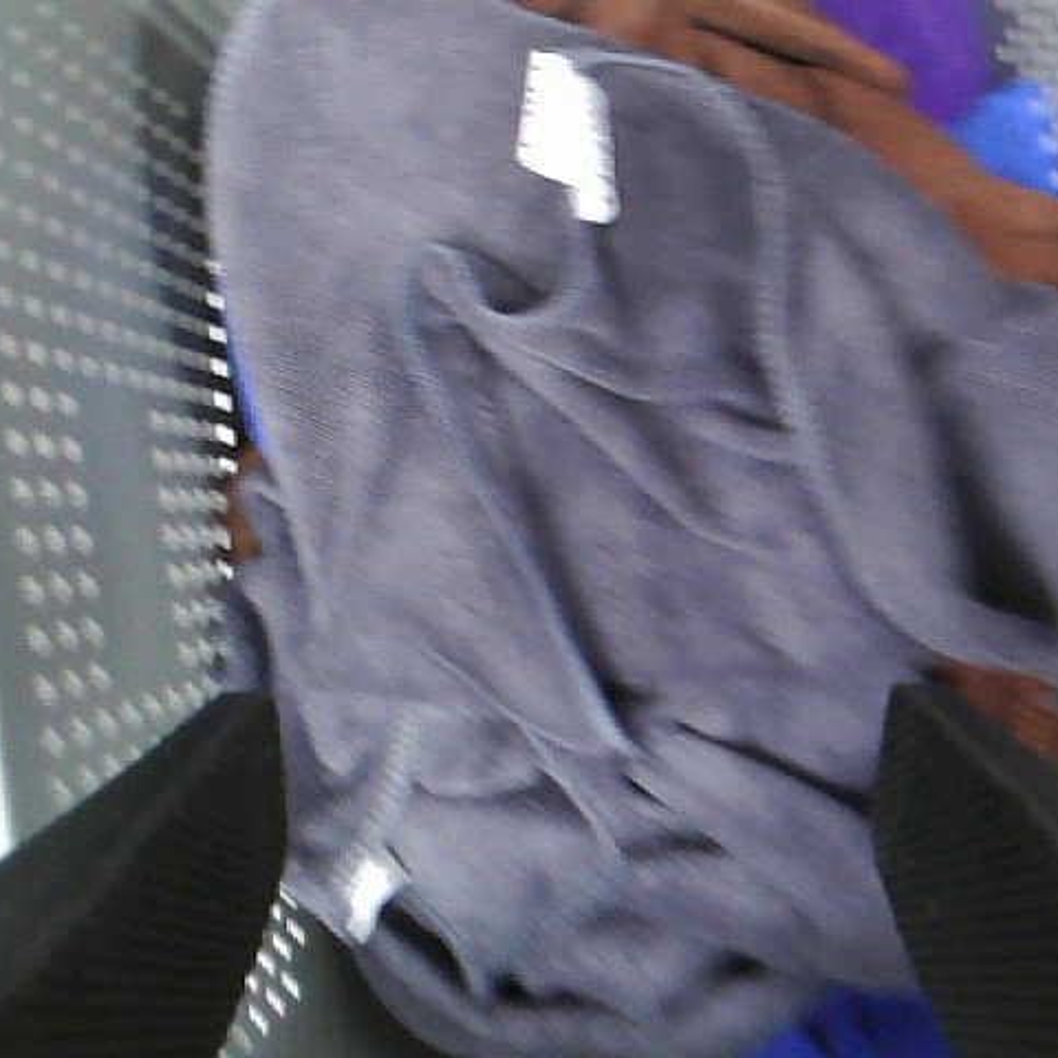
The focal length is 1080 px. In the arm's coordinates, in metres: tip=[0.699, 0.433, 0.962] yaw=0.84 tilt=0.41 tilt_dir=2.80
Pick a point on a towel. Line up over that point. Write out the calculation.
Towel: pixel (624, 508)
Where the gripper would land: (661, 615)
Gap right in the picture ≈ -0.010 m
Gap up in the picture ≈ 0.027 m
Picture right, in the arm's axes = (cos(yaw), sin(yaw)) = (cos(0.84), sin(0.84)) = (0.667, 0.745)
Picture up, in the arm's axes = (-sin(yaw), cos(yaw)) = (-0.745, 0.667)
Move = gap right × picture right + gap up × picture up = -0.010 × (0.667, 0.745) + 0.027 × (-0.745, 0.667) = (-0.027, 0.011) m
Goal = tip + move = (0.699, 0.433) + (-0.027, 0.011) = (0.672, 0.444) m
Distance to move = √((-0.027)² + 0.011²) = 0.029 m
Lined up before the move (within 0.02 m)? 0.029 ≥ 0.02, so no
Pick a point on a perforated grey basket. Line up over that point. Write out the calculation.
Perforated grey basket: pixel (76, 441)
Where the gripper would land: (661, 615)
Gap right in the picture ≈ -0.132 m
Gap up in the picture ≈ 0.040 m
Picture right, in the arm's axes = (cos(yaw), sin(yaw)) = (cos(0.84), sin(0.84)) = (0.667, 0.745)
Picture up, in the arm's axes = (-sin(yaw), cos(yaw)) = (-0.745, 0.667)
Move = gap right × picture right + gap up × picture up = -0.132 × (0.667, 0.745) + 0.040 × (-0.745, 0.667) = (-0.118, -0.072) m
Goal = tip + move = (0.699, 0.433) + (-0.118, -0.072) = (0.581, 0.361) m
Distance to move = √((-0.118)² + (-0.072)²) = 0.138 m
Lined up before the move (within 0.02 m)? 0.138 ≥ 0.02, so no
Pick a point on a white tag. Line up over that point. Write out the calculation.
White tag: pixel (563, 133)
Where the gripper would land: (661, 615)
Gap right in the picture ≈ -0.020 m
Gap up in the picture ≈ 0.109 m
Picture right, in the arm's axes = (cos(yaw), sin(yaw)) = (cos(0.84), sin(0.84)) = (0.667, 0.745)
Picture up, in the arm's axes = (-sin(yaw), cos(yaw)) = (-0.745, 0.667)
Move = gap right × picture right + gap up × picture up = -0.020 × (0.667, 0.745) + 0.109 × (-0.745, 0.667) = (-0.095, 0.058) m
Goal = tip + move = (0.699, 0.433) + (-0.095, 0.058) = (0.604, 0.491) m
Distance to move = √((-0.095)² + 0.058²) = 0.111 m
Lined up before the move (within 0.02 m)? 0.111 ≥ 0.02, so no
